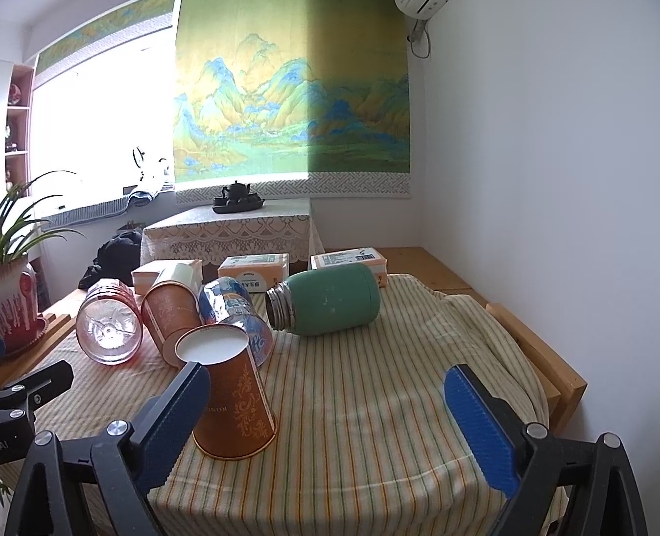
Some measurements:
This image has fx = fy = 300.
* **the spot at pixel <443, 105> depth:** 54 inches
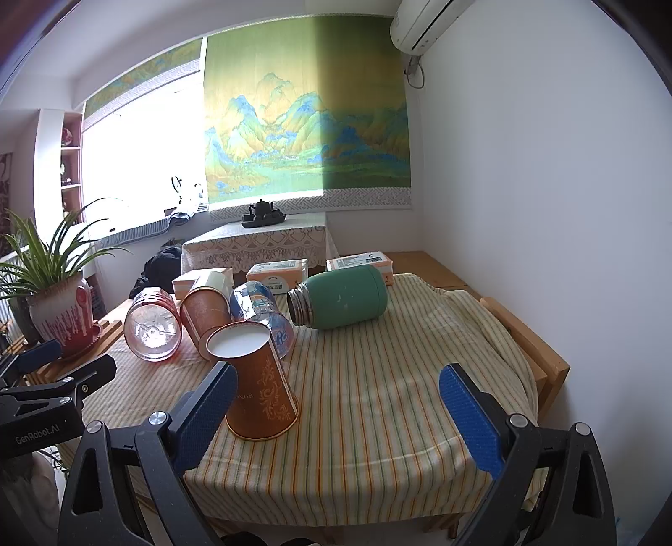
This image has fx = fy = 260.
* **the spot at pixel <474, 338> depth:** 12 inches
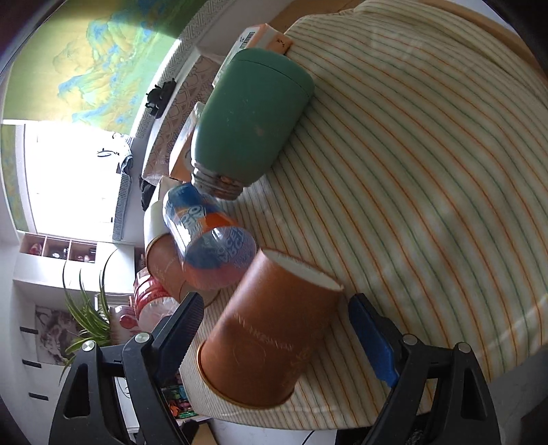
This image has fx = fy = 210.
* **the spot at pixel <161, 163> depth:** 36 inches
